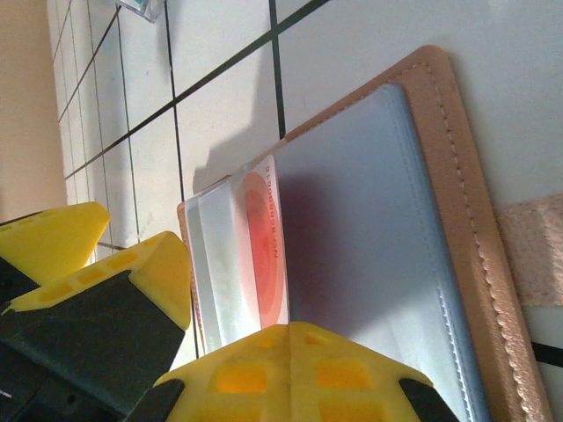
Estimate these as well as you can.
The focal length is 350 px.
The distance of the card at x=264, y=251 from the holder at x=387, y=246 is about 4.7 cm.
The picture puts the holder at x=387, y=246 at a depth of 9.5 cm.
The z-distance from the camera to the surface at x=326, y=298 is 11.7 cm.
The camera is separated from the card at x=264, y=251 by 12.6 cm.
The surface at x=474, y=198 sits 7.6 cm from the camera.
